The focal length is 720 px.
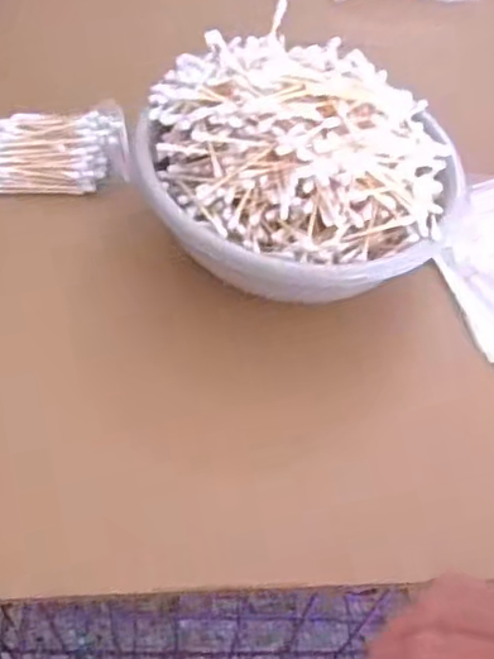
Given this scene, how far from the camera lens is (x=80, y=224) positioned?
1.666 feet

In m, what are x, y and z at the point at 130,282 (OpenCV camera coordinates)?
(-0.086, -0.034, 0.533)

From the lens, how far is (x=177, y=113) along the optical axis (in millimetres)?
412

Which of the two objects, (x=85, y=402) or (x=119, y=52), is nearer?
(x=85, y=402)

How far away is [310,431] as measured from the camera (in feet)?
1.885

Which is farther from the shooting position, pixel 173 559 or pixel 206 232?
pixel 173 559

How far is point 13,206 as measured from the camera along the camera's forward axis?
19.01 inches

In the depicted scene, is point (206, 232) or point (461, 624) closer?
point (461, 624)

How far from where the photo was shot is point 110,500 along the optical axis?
534 millimetres

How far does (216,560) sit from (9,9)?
1.556 feet

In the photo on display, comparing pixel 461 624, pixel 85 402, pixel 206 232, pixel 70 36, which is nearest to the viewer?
pixel 461 624

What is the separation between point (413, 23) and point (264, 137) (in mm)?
388

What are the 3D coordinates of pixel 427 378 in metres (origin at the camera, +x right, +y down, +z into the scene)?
(0.136, 0.038, 0.547)

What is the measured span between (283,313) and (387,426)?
12.1 centimetres

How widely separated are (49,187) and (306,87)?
18.6 cm

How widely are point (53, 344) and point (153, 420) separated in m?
0.096

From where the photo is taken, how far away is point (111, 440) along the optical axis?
53.9 cm

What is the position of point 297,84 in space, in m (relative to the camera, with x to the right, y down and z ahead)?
(0.027, -0.132, 0.398)

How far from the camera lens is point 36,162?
471mm

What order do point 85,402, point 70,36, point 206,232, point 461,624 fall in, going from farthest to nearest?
point 70,36 → point 85,402 → point 206,232 → point 461,624

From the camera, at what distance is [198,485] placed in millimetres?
563

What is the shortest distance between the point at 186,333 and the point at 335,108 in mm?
222

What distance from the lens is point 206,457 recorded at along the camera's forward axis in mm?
566
